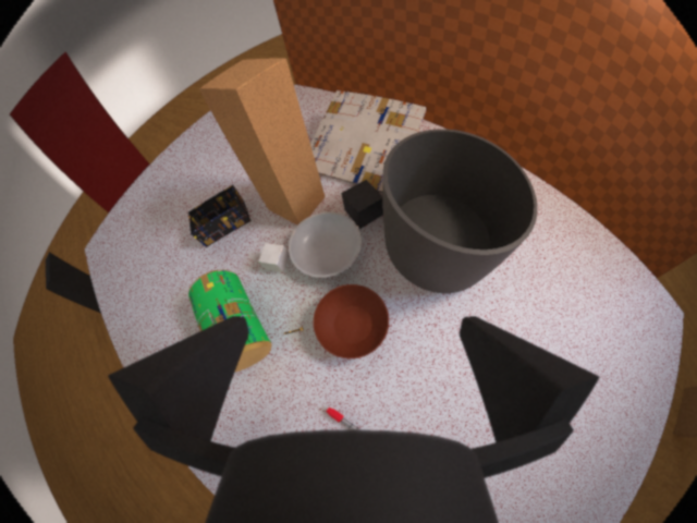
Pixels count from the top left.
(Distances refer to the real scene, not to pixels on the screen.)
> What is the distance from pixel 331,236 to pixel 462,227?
19 cm
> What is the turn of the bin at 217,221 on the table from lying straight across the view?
28°
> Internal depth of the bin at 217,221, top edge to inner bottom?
4 cm
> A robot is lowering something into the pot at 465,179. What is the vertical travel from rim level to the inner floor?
12 cm
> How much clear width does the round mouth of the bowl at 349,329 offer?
8 cm
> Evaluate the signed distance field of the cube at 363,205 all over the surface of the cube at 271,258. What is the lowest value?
10 cm
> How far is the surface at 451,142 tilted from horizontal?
89°
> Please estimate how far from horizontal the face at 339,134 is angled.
24°
